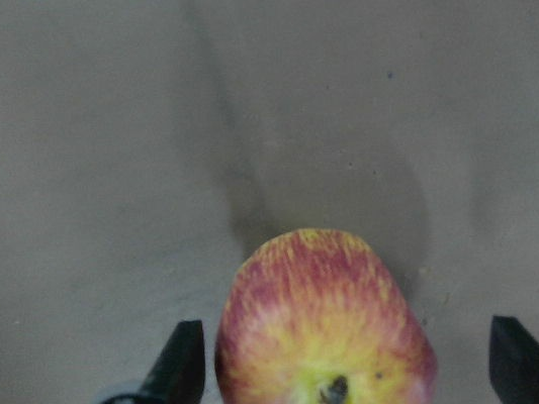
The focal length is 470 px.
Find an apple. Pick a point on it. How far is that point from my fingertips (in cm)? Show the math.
Where the fingertips would meet: at (345, 334), depth ≈ 16.0 cm
Apple: at (320, 328), depth ≈ 11.7 cm
Forward = object depth - fingertip depth = 11.7 - 16.0 = -4.3 cm
Right of the fingertips ≈ -0.9 cm
Down from the fingertips ≈ -1.7 cm
Distance = √(forward² + right² + down²) = √((-4.3)² + (-0.9)² + (-1.7)²) = 4.7 cm
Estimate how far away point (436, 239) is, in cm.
17.9
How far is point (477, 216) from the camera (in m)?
0.178
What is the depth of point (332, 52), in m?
0.171
